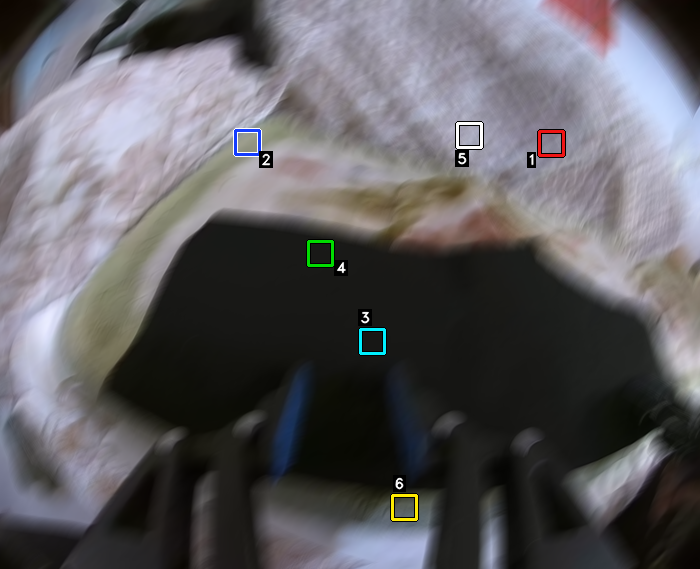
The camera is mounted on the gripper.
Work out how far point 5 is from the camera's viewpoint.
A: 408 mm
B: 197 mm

A

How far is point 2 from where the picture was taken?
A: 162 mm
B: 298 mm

B

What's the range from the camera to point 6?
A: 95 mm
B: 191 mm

A

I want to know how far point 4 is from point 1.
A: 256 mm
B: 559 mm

B

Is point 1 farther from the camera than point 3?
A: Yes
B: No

A

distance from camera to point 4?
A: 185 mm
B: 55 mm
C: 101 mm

A

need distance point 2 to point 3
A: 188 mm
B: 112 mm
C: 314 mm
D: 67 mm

C

